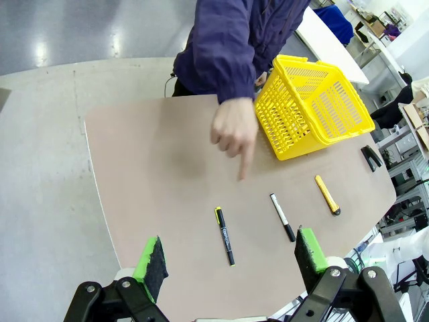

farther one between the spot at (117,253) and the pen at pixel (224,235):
The pen at pixel (224,235).
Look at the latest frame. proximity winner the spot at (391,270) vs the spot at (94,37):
The spot at (391,270).
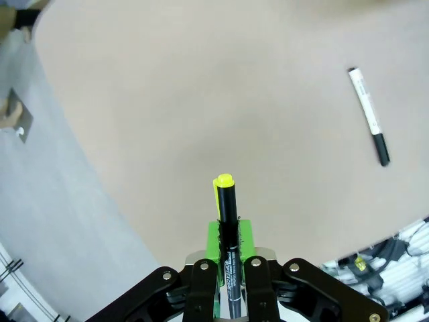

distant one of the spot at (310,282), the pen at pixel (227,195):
The pen at pixel (227,195).
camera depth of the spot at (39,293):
190.2 cm.
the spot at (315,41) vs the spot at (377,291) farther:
The spot at (377,291).
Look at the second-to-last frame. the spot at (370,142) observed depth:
98.6 cm.
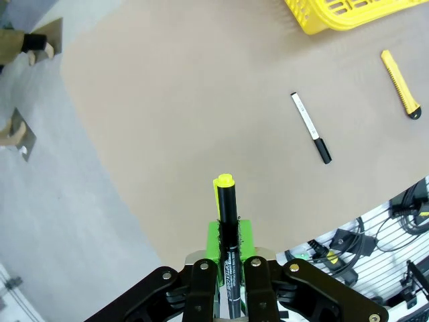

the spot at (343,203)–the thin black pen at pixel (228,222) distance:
38.2 cm.
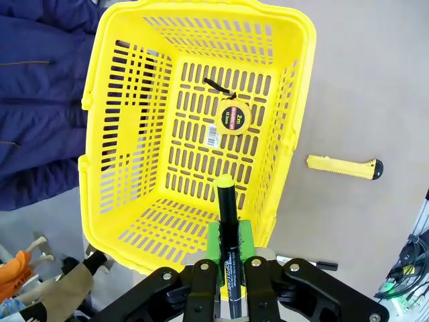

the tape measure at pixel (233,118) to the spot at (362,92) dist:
23.4 cm.
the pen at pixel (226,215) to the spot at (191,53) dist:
35.2 cm.
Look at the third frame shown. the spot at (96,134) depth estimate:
46.0 cm.
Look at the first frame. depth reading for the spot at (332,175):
76.6 cm.
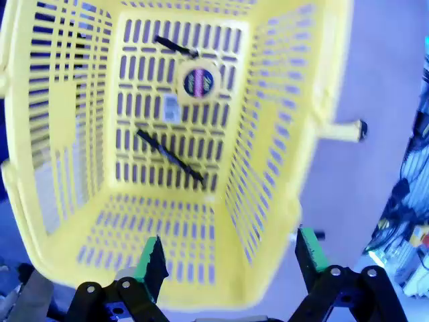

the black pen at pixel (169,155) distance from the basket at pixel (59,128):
16.3 cm.
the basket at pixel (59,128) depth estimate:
22.2 cm.
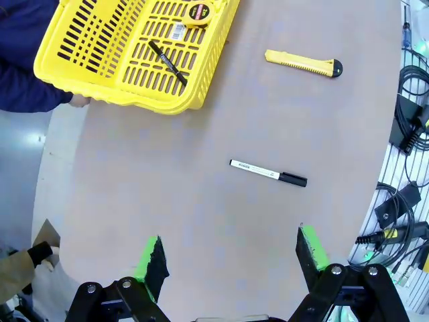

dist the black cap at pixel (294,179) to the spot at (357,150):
13.6 cm.
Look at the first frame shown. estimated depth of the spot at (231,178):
58.5 cm.
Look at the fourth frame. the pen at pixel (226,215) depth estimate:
13.7 cm.
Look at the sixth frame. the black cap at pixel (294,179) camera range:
40.2 cm.
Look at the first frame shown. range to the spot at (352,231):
71.8 cm.
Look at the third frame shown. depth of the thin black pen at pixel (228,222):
13.8 cm.
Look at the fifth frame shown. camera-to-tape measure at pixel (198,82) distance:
29.6 cm.
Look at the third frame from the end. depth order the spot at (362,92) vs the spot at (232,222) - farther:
The spot at (362,92).
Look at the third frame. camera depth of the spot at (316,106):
38.8 cm.
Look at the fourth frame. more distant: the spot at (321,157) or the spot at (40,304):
The spot at (40,304).
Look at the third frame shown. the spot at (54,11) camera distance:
107.2 cm.
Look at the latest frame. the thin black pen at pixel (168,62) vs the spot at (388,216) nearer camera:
The thin black pen at pixel (168,62).
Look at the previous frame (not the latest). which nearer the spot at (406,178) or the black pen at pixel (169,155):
The black pen at pixel (169,155).
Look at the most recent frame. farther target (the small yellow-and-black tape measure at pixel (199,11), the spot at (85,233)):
The spot at (85,233).
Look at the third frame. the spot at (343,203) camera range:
43.2 cm.
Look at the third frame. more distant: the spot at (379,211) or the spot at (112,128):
The spot at (379,211).
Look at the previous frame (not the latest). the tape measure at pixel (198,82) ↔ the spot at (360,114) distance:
27.2 cm.
